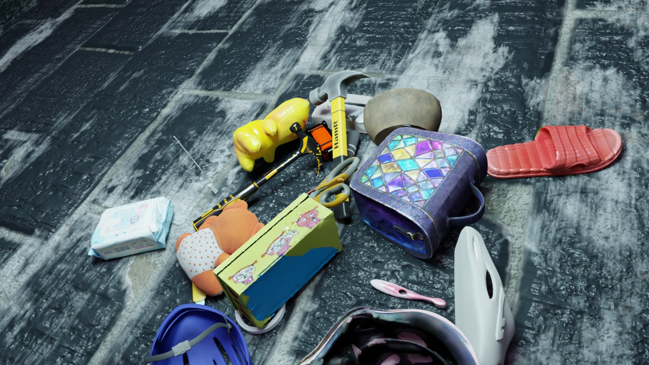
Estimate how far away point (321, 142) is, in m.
1.040
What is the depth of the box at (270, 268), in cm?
82.4
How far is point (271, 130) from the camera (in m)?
1.016
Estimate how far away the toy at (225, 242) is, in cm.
91.9
